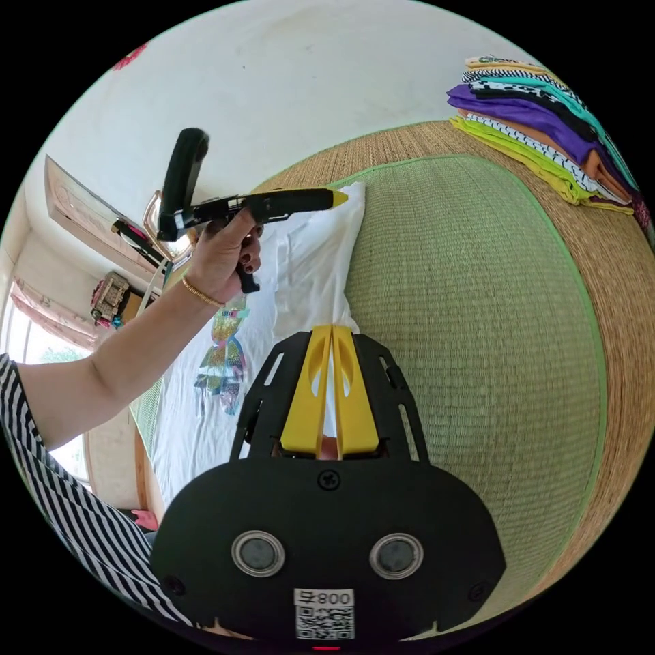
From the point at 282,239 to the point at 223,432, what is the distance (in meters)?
0.317

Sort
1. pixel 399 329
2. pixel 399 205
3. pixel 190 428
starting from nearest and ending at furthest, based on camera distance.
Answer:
pixel 399 329
pixel 399 205
pixel 190 428

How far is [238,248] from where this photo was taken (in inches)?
6.58

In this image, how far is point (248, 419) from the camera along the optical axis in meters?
0.066

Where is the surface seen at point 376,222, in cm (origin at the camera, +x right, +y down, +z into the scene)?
(6.3, -13.8, 21.4)

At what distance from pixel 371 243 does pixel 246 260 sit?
144 mm

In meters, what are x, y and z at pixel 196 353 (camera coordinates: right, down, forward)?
(-0.263, 0.043, 0.333)

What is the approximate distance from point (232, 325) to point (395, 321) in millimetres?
250

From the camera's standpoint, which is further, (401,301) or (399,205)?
(399,205)

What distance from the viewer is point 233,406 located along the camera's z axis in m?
0.223

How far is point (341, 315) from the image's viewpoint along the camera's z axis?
186 mm

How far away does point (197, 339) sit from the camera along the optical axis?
35.3cm

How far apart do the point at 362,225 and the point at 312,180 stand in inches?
10.49

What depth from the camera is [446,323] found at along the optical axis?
0.139 metres

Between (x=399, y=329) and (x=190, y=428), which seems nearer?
(x=399, y=329)

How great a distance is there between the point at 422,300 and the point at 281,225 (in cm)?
30.5

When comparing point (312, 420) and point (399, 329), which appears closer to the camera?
point (312, 420)

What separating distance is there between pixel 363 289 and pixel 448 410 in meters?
0.135

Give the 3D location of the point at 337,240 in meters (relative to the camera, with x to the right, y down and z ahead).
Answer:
(0.015, -0.120, 0.235)

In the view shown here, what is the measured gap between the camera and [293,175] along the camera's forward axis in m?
0.432

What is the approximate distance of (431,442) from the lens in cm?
11.3

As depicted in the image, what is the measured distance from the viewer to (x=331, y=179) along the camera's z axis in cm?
32.6

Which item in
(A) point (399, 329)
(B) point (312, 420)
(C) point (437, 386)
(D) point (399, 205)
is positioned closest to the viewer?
(B) point (312, 420)
